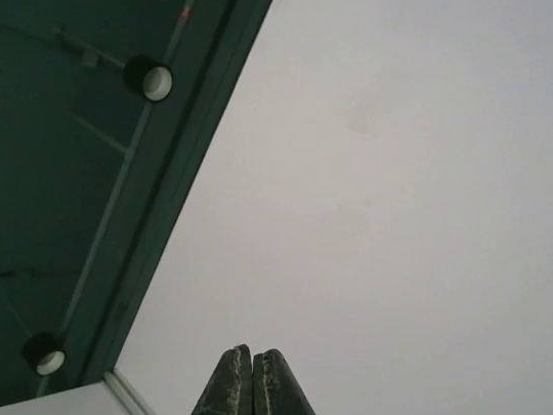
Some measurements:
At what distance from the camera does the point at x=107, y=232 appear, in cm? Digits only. 218.9
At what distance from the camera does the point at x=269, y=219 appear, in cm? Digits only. 66.0
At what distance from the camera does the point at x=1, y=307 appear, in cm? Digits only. 223.9
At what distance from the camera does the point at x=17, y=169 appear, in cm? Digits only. 204.2
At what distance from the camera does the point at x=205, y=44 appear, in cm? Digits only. 215.0
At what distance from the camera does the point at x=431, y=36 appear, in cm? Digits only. 56.1
